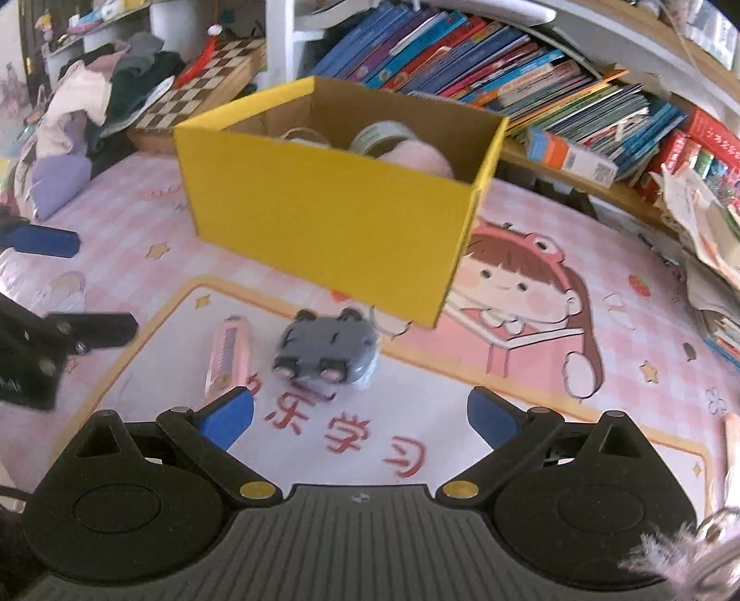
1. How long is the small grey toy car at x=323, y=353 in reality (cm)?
It's about 5.7cm long.
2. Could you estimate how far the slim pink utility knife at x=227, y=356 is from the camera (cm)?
20.6cm, roughly.
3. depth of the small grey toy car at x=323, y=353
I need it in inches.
The camera is 7.1in from the small grey toy car at x=323, y=353.
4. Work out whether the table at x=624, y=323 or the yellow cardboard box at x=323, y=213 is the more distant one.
It would be the table.
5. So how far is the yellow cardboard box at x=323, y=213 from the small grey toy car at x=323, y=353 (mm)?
Estimated: 93mm.
